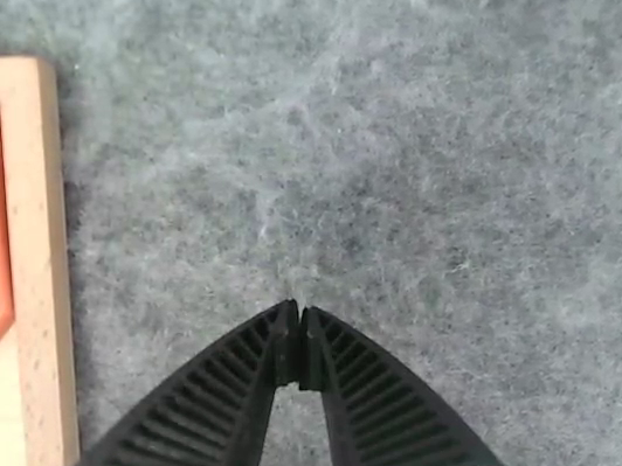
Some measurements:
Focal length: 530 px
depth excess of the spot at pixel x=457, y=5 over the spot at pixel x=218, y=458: 2 inches.
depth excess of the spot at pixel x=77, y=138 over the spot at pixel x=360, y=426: 2 inches.
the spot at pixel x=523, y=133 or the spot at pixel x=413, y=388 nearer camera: The spot at pixel x=413, y=388.
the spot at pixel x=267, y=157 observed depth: 5 inches.
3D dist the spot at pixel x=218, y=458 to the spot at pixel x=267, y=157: 3 inches.
